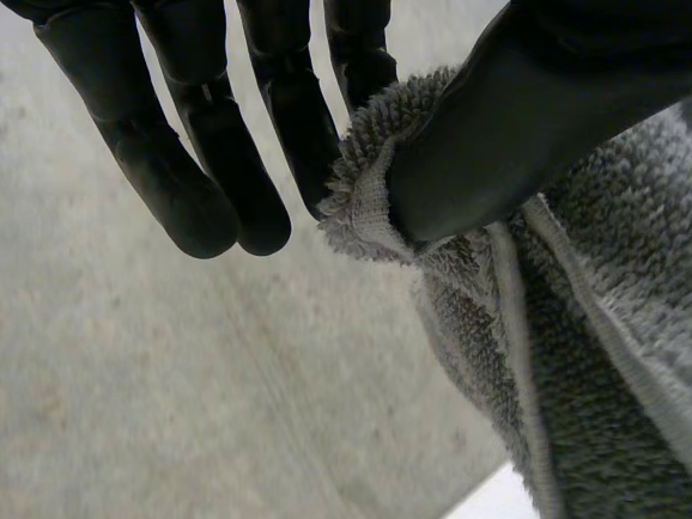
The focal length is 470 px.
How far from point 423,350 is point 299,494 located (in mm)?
278

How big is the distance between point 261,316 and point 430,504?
36.6cm

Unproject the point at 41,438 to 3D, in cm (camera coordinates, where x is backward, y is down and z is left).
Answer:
(-54.3, 21.1, 35.8)

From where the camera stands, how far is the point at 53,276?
0.595m

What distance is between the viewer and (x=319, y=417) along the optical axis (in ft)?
2.166

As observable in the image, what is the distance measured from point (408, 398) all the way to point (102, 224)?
507mm

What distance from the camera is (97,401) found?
0.573 metres

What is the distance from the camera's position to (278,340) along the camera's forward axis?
67.2 cm

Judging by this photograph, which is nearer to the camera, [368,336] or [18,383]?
[18,383]

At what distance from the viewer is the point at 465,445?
0.724 m

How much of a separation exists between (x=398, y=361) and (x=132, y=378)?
0.377 m

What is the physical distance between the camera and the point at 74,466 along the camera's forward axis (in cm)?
54.6

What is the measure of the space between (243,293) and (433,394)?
0.330 metres

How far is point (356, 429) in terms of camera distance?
2.209 feet

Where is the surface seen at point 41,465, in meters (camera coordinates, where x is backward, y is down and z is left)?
(-0.535, 0.240, 0.353)

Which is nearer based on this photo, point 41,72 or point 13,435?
point 13,435

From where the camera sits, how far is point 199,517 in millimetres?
575

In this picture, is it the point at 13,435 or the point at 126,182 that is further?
the point at 126,182

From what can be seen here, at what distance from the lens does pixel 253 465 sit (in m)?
0.613

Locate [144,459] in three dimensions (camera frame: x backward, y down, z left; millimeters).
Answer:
(-572, 247, 249)

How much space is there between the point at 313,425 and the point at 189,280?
0.871 ft
